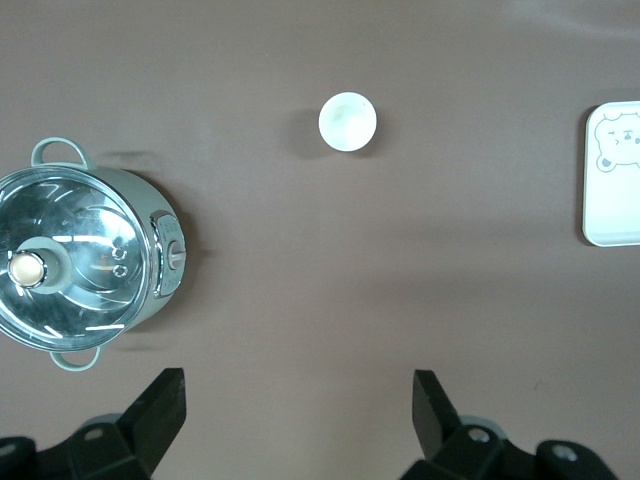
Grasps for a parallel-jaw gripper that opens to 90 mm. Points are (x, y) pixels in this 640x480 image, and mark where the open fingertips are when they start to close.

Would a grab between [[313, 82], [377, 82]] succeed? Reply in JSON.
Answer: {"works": false, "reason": "misses"}

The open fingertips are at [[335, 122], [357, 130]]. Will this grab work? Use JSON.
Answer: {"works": false, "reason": "too_narrow"}

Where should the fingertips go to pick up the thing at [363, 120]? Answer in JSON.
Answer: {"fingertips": [[316, 116], [376, 136]]}

